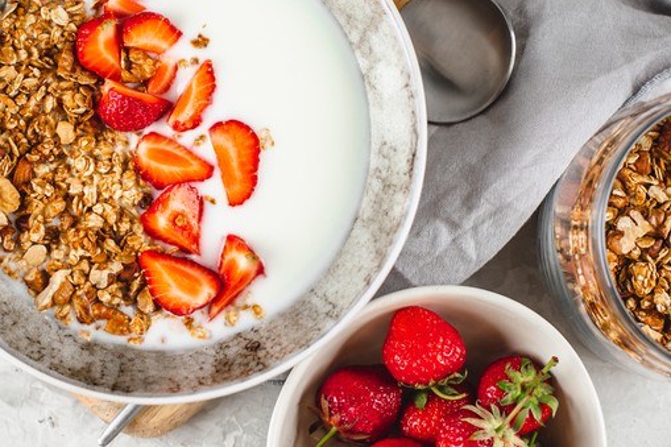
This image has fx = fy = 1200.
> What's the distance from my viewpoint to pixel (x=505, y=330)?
approximately 451 mm
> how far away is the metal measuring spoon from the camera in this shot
approximately 473 mm
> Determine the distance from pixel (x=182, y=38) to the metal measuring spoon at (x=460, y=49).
approximately 110 mm
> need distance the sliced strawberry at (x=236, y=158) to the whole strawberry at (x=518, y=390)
approximately 130 mm
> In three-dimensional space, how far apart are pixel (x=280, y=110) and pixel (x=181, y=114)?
approximately 37 mm
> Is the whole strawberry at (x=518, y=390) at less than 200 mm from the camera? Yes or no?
no
